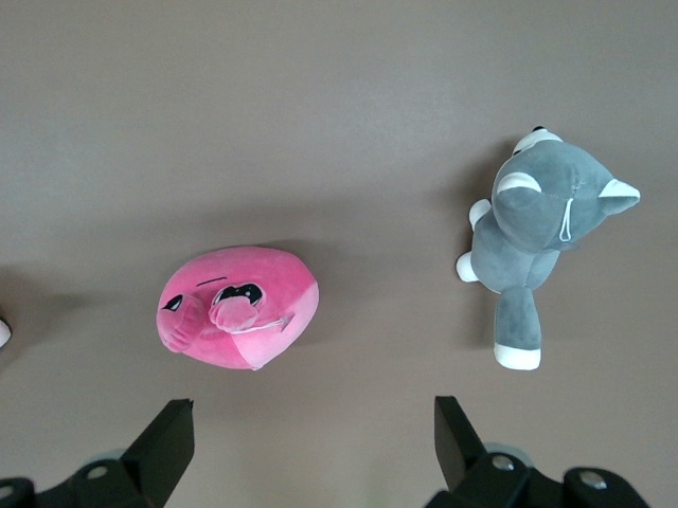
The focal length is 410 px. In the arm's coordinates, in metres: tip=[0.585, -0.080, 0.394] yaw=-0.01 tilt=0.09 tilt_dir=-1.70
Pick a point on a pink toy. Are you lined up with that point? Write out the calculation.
Pink toy: at (239, 306)
Spot straight below the gripper: (333, 239)
Offset right in the picture ≈ -0.083 m
Offset up in the picture ≈ -0.030 m
Picture right, in the arm's axes = (cos(yaw), sin(yaw)) = (cos(-0.01), sin(-0.01)) = (1.000, -0.010)
Picture up, in the arm's axes = (-sin(yaw), cos(yaw)) = (0.010, 1.000)
Move = offset right * picture right + offset up * picture up = -0.083 * (1.000, -0.010) + (-0.030) * (0.010, 1.000) = (-0.083, -0.029) m
New position = tip + move = (0.585, -0.080) + (-0.083, -0.029) = (0.502, -0.109) m
Length of the move = sqrt((-0.083)^2 + (-0.029)^2) = 0.088 m
Lined up (within 0.02 m)? 0.088 >= 0.02, so no
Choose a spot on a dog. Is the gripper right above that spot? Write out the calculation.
Dog: at (535, 238)
Spot straight below the gripper: (333, 239)
Offset right in the picture ≈ 0.214 m
Offset up in the picture ≈ 0.019 m
Picture right, in the arm's axes = (cos(yaw), sin(yaw)) = (cos(-0.01), sin(-0.01)) = (1.000, -0.010)
Picture up, in the arm's axes = (-sin(yaw), cos(yaw)) = (0.010, 1.000)
Move = offset right * picture right + offset up * picture up = 0.214 * (1.000, -0.010) + 0.019 * (0.010, 1.000) = (0.214, 0.017) m
New position = tip + move = (0.585, -0.080) + (0.214, 0.017) = (0.799, -0.063) m
Length of the move = sqrt(0.214^2 + 0.017^2) = 0.215 m
Lined up (within 0.02 m)? 0.215 >= 0.02, so no
